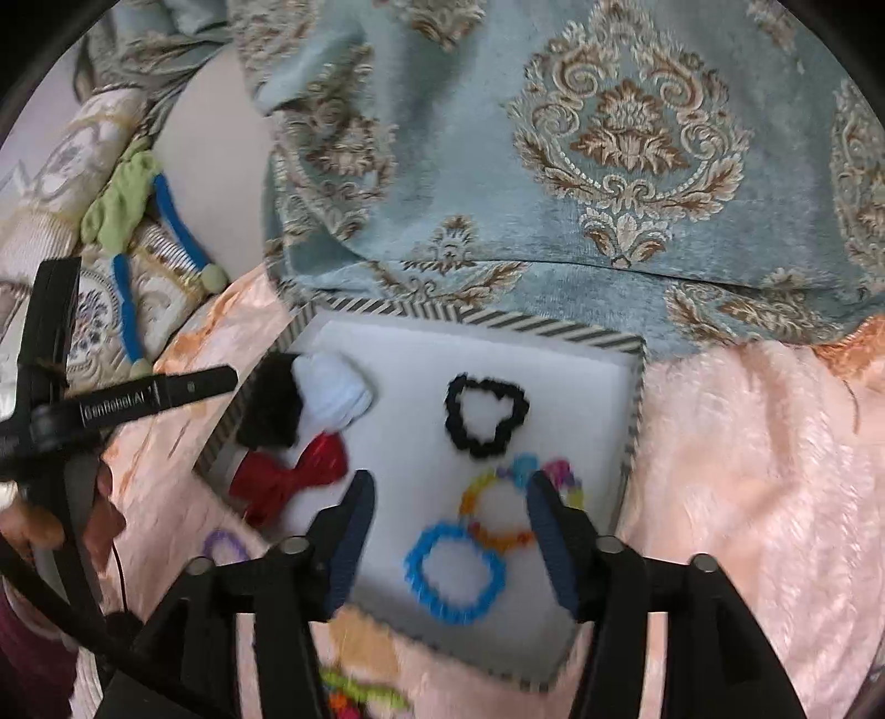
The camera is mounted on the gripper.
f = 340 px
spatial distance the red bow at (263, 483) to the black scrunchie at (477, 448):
0.170m
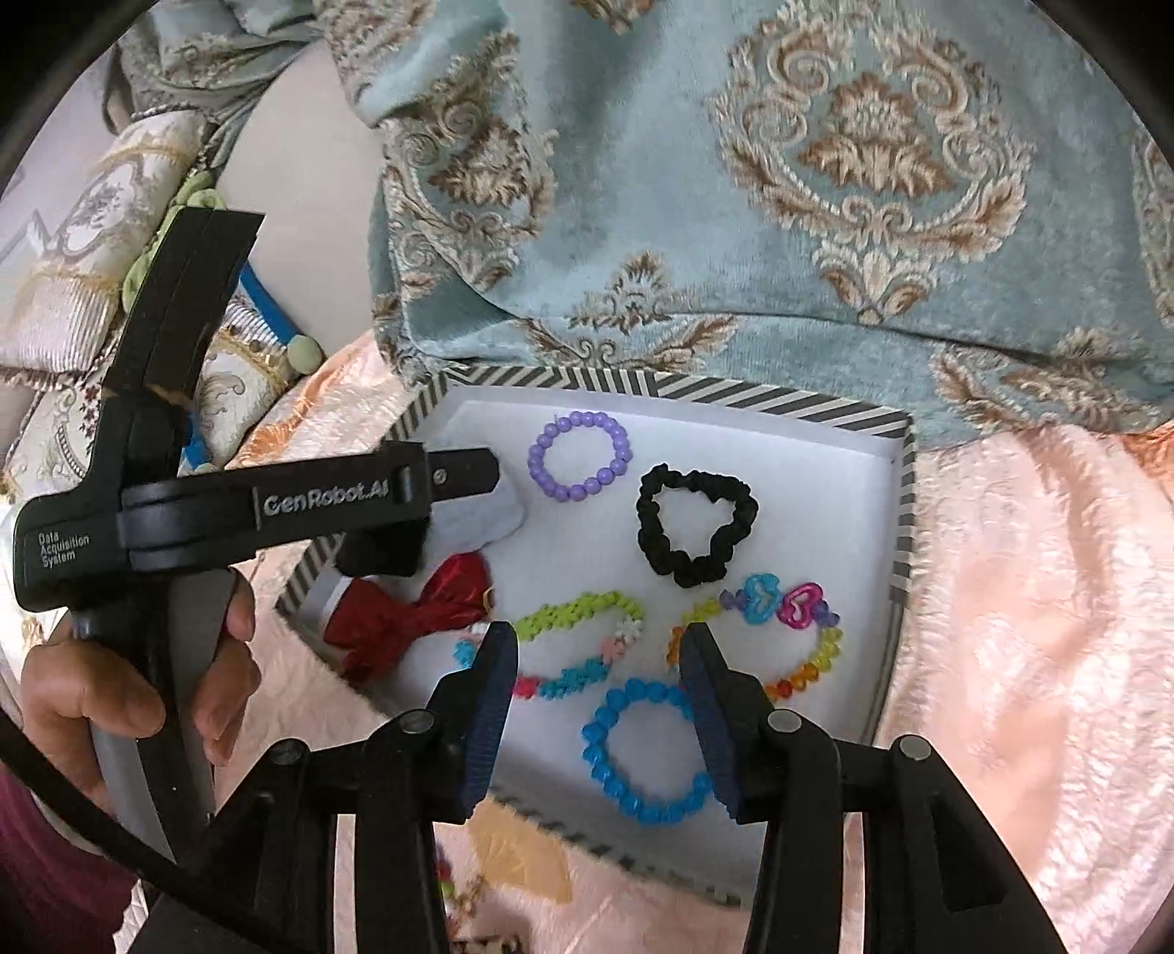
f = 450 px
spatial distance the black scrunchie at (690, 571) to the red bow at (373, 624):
0.173m
